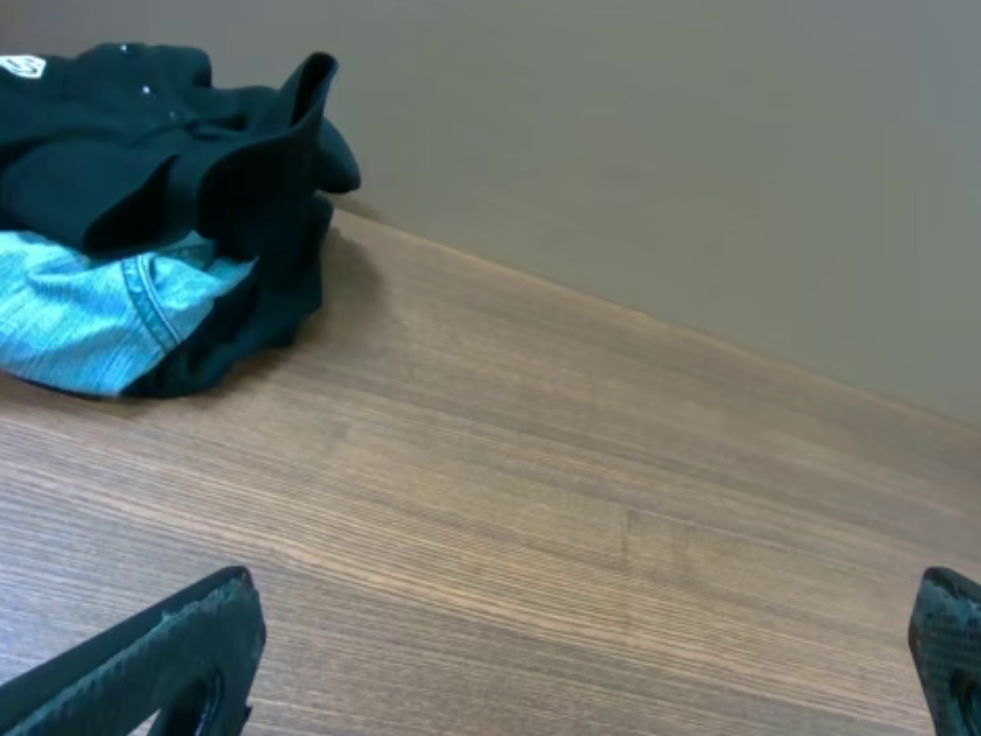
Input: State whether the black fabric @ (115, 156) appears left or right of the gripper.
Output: left
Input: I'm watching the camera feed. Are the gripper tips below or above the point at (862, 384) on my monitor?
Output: below
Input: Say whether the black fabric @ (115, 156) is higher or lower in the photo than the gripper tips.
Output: higher
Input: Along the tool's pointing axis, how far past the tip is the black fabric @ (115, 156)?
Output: 27.1 centimeters
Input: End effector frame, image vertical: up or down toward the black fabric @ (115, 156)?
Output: up
